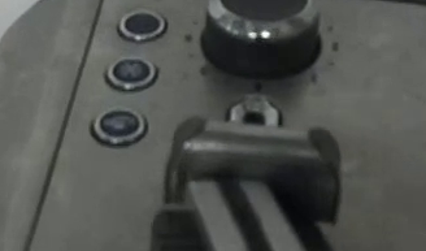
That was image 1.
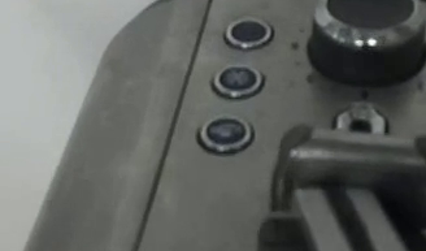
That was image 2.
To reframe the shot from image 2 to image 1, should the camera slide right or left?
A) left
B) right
B) right
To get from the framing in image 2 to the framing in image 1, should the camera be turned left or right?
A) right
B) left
A) right
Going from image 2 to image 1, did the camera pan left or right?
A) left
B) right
B) right
